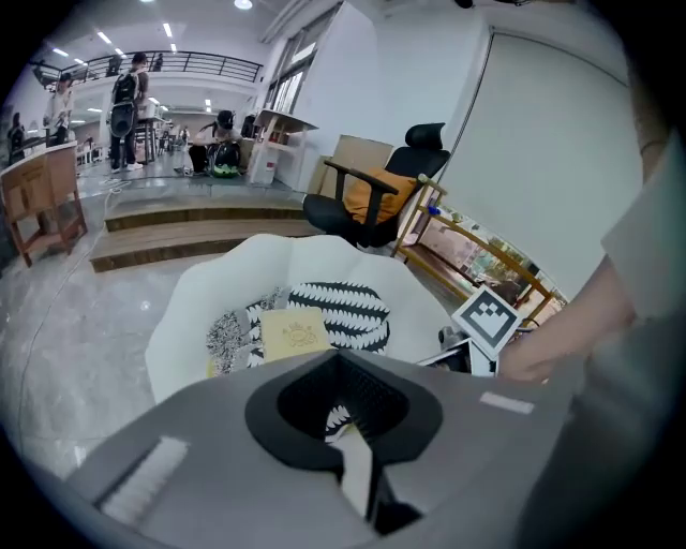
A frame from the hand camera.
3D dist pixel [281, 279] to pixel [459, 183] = 130.4 cm
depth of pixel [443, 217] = 59.3 cm
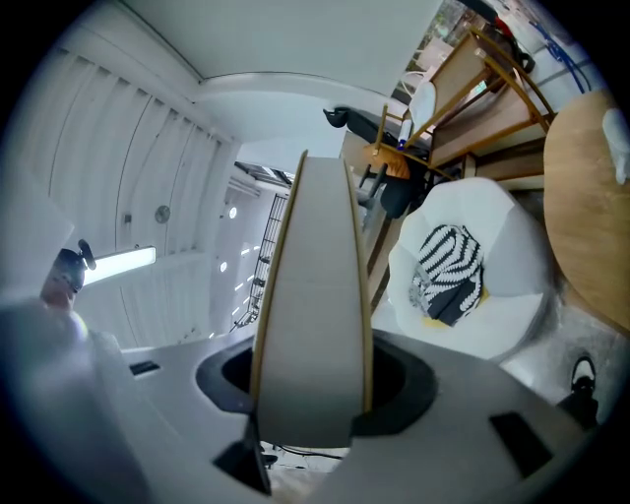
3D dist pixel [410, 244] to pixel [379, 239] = 105.5 cm
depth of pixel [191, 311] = 236.9 cm
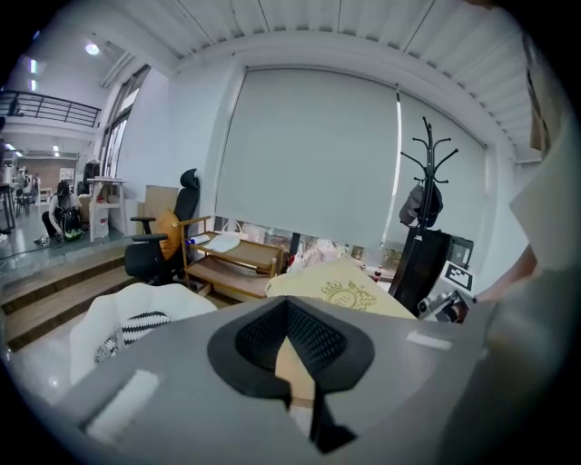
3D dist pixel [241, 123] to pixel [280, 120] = 41.4 cm
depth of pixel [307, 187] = 118.6 cm
